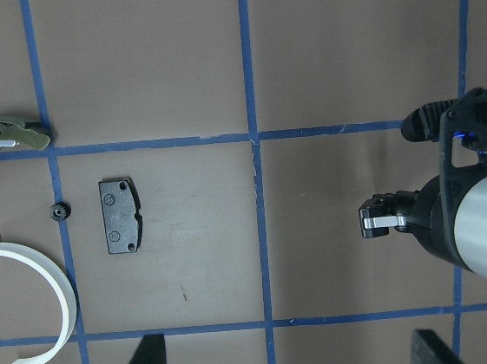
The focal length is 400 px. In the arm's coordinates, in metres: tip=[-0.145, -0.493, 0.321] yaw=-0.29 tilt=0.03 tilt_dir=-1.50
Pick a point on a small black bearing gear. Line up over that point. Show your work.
Small black bearing gear: pixel (59, 211)
Where the gripper would land: (263, 206)
Gap right in the image ~ -0.243 m
Gap up in the image ~ -0.001 m
Image right, in the arm's axes = (cos(yaw), sin(yaw)) = (cos(-0.29), sin(-0.29)) = (0.958, -0.286)
Image up, in the arm's axes = (-sin(yaw), cos(yaw)) = (0.286, 0.958)
Move = gap right * image right + gap up * image up = -0.243 * (0.958, -0.286) + (-0.001) * (0.286, 0.958) = (-0.233, 0.069) m
Target = tip + move = (-0.145, -0.493) + (-0.233, 0.069) = (-0.378, -0.424) m
Distance to move = sqrt((-0.233)**2 + 0.069**2) = 0.243 m
Lined up already (within 0.02 m)? 0.243 >= 0.02, so no
